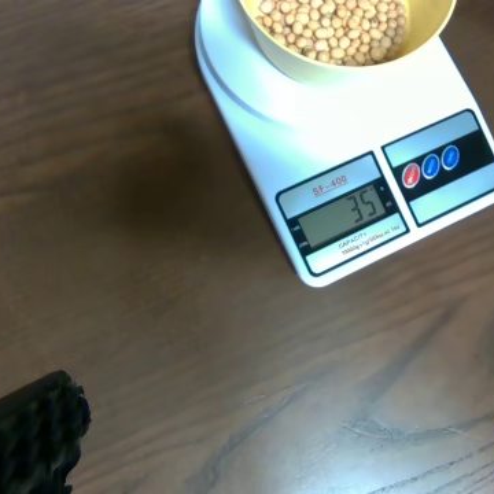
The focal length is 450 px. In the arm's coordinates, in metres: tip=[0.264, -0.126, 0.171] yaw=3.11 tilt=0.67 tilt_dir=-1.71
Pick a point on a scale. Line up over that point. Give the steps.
Scale: pixel (266, 111)
Where the gripper would land: (271, 362)
Gap right in the picture: about -0.008 m
Gap up in the picture: about 0.146 m
Picture right, in the arm's axes = (cos(yaw), sin(yaw)) = (cos(3.11), sin(3.11)) = (-1.000, 0.032)
Picture up, in the arm's axes = (-sin(yaw), cos(yaw)) = (-0.032, -1.000)
Move = gap right * picture right + gap up * picture up = -0.008 * (-1.000, 0.032) + 0.146 * (-0.032, -1.000) = (0.003, -0.146) m
New position = tip + move = (0.264, -0.126) + (0.003, -0.146) = (0.267, -0.272) m
Distance to move = sqrt(0.003^2 + (-0.146)^2) = 0.146 m
Lined up before the move (within 0.02 m)? 0.146 >= 0.02, so no
